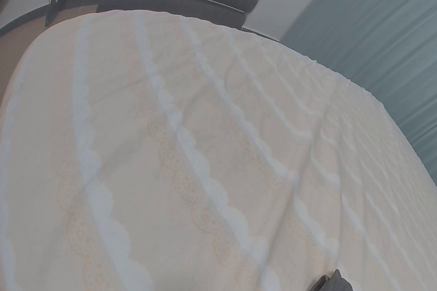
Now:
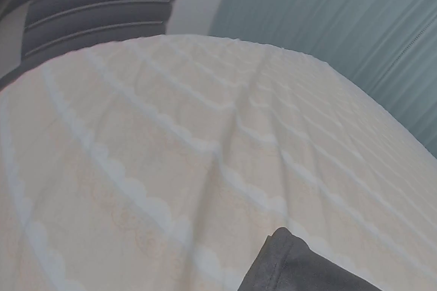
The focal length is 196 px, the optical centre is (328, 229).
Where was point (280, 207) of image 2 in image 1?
[334, 248]
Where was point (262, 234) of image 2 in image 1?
[315, 269]
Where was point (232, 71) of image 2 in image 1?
[309, 96]
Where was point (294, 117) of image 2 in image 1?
[353, 159]
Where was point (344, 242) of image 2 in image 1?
[372, 290]
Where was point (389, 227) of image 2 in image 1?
[407, 285]
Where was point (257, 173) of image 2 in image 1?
[320, 210]
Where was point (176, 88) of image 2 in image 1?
[262, 98]
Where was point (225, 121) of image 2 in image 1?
[301, 149]
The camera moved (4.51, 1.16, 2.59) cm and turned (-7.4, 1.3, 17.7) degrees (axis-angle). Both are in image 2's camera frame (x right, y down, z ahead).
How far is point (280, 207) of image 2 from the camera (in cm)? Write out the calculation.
In image 1: (334, 248)
Lens distortion: small
Without the rotation = (334, 248) rotated by (7.4, -1.3, -17.7) degrees = (331, 221)
Parallax in x = 331 − 280 = 51 px
Pixels from centre = 331 − 328 = 3 px
Depth = (focal length × move right − pixels from centre × move ahead) ÷ parallax = (196 × 4.51 − 3 × 2.59) ÷ 51 = (883.96 − 7.77) ÷ 51 = 876.19 ÷ 51 = 17.2 cm
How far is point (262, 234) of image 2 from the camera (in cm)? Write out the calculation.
In image 1: (315, 269)
Lens distortion: small
Without the rotation = (315, 269) rotated by (7.4, -1.3, -17.7) degrees = (320, 246)
Parallax in x = 320 − 262 = 58 px
Pixels from centre = 320 − 328 = -8 px
Depth = (focal length × move right − pixels from centre × move ahead) ÷ parallax = (196 × 4.51 − (-8) × 2.59) ÷ 58 = (883.96 − (-20.72)) ÷ 58 = 904.68 ÷ 58 = 15.6 cm
